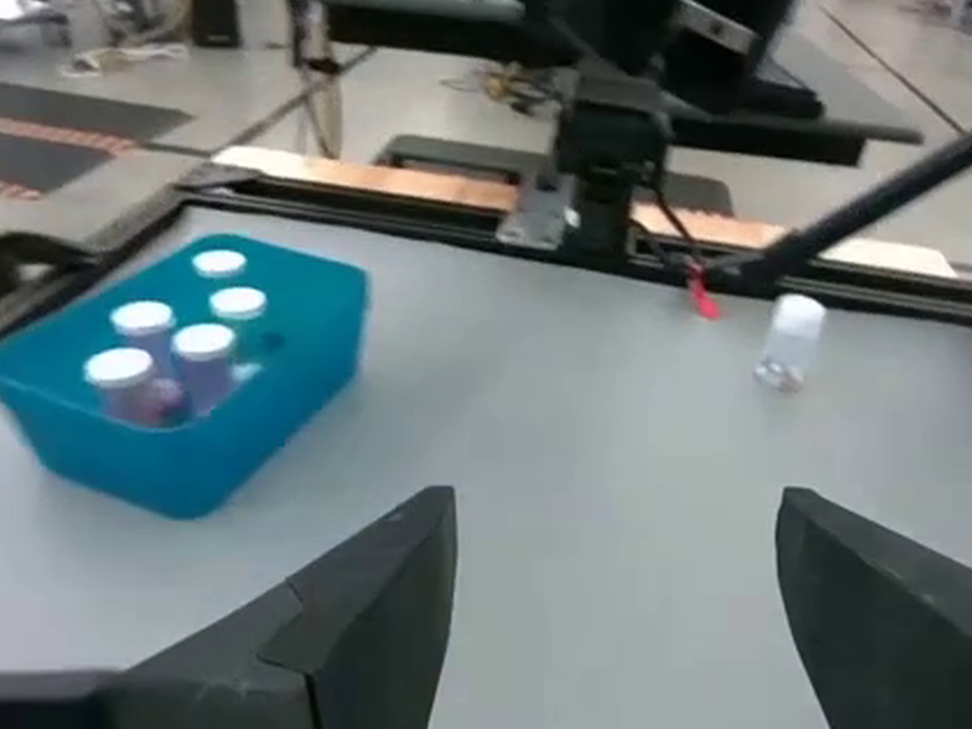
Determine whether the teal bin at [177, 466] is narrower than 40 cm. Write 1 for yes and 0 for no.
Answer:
1
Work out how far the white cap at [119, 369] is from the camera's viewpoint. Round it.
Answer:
around 39 cm
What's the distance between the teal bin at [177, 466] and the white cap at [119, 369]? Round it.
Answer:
around 7 cm
